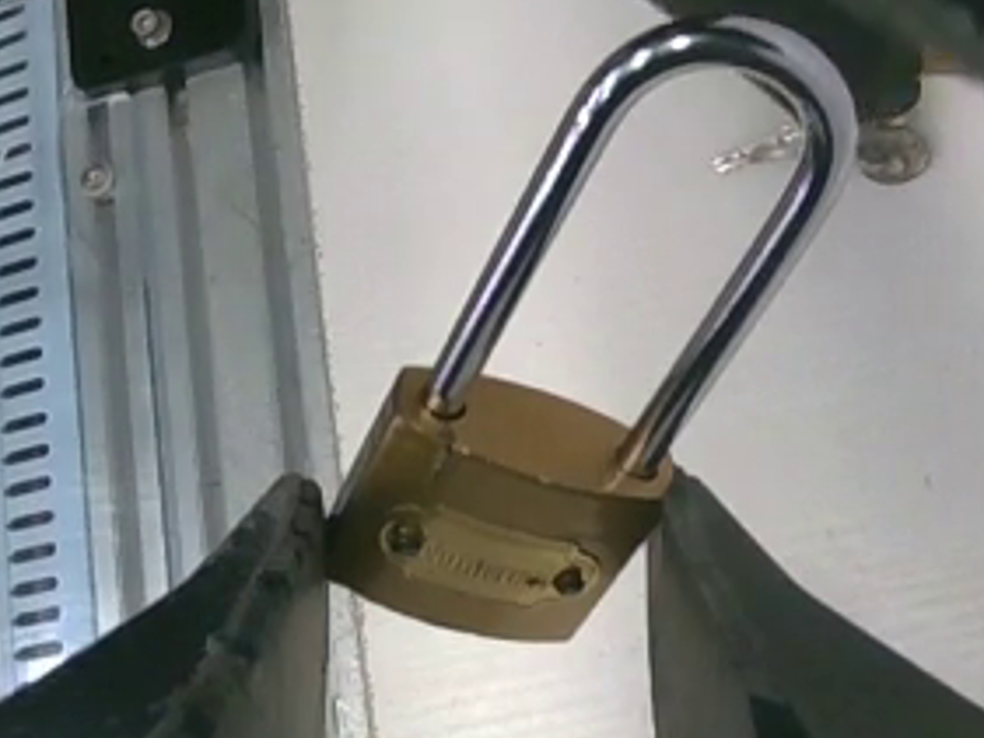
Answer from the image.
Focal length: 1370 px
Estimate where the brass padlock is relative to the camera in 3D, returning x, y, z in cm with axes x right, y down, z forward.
(-0.1, 1.6, 13.3)
